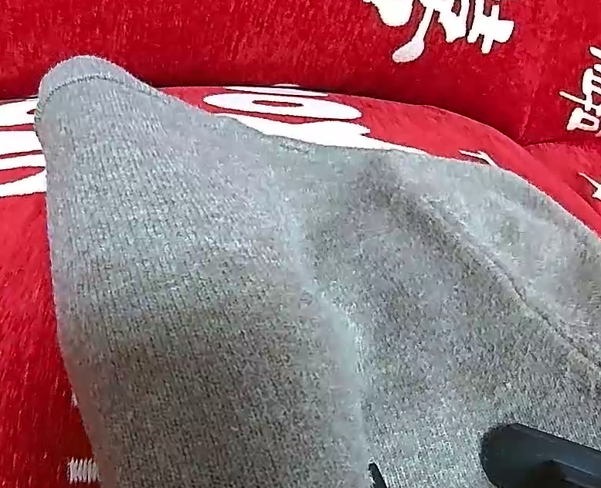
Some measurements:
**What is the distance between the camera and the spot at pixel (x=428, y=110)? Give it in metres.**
0.502 m.

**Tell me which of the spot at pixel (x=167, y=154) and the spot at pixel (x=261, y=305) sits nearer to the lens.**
The spot at pixel (x=261, y=305).

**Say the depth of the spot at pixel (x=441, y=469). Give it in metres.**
0.114 m.

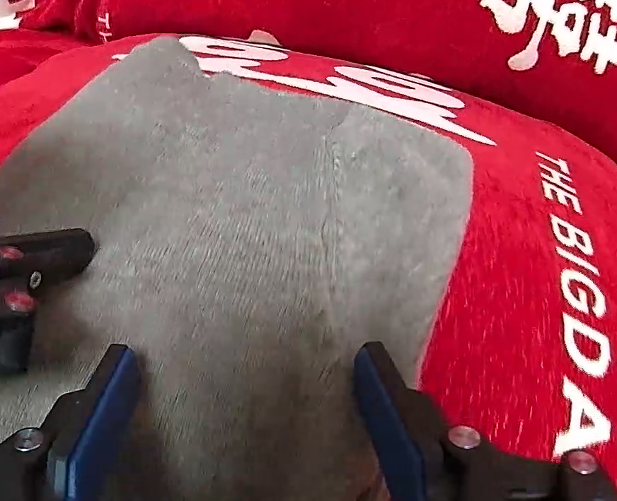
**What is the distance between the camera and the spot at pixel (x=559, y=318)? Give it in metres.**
0.196 m.

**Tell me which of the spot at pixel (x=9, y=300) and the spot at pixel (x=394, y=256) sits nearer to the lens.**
The spot at pixel (x=9, y=300).

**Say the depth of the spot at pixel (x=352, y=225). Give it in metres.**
0.155 m.

